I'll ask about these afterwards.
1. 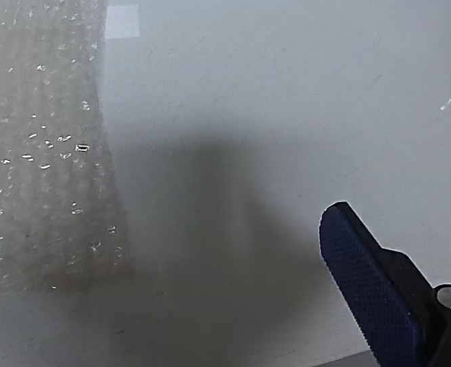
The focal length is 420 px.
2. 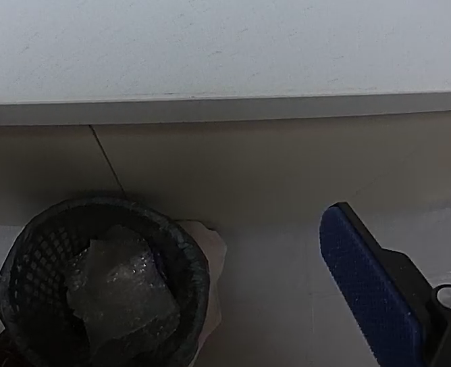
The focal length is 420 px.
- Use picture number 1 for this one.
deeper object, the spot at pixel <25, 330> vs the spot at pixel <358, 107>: The spot at pixel <358, 107>
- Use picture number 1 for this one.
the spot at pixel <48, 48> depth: 23.6 cm
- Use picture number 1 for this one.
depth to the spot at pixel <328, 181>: 23.3 cm
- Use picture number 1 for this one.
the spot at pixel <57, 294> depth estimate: 19.0 cm
